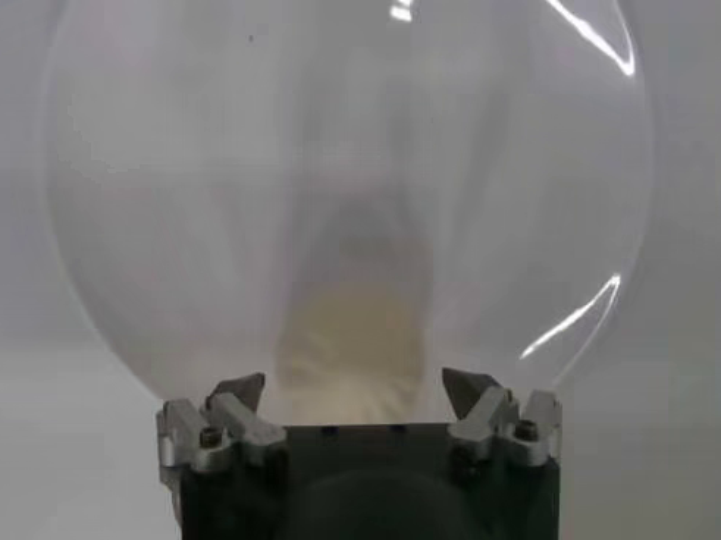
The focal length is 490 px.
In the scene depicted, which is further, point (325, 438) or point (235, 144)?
point (235, 144)

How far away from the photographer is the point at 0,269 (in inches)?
9.69

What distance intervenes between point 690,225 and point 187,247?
0.30 metres

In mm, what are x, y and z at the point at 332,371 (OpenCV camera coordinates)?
(-16, 58, 276)

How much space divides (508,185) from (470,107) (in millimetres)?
49

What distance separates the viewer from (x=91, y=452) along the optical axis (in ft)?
0.85

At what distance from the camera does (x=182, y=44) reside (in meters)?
0.24

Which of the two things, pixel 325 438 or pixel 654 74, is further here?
pixel 654 74

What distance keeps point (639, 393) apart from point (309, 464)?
25.8 cm

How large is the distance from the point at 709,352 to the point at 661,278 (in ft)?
0.21

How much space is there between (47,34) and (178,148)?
0.286 feet

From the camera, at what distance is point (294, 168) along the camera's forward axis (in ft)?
0.87

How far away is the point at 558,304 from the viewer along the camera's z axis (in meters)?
0.29

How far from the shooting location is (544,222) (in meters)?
0.29

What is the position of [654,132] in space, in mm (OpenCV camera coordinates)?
(178, -83, 300)

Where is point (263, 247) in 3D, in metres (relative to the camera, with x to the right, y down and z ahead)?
(-0.054, -0.012, 0.265)

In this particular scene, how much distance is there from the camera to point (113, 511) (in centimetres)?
26.5

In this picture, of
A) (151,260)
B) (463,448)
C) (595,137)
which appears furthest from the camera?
(595,137)

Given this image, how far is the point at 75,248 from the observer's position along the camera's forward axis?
227 millimetres

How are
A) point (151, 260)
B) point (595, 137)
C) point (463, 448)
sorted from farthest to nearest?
1. point (595, 137)
2. point (151, 260)
3. point (463, 448)

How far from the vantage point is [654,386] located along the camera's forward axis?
316mm

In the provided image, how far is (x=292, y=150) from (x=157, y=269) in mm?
96

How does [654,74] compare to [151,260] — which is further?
[654,74]
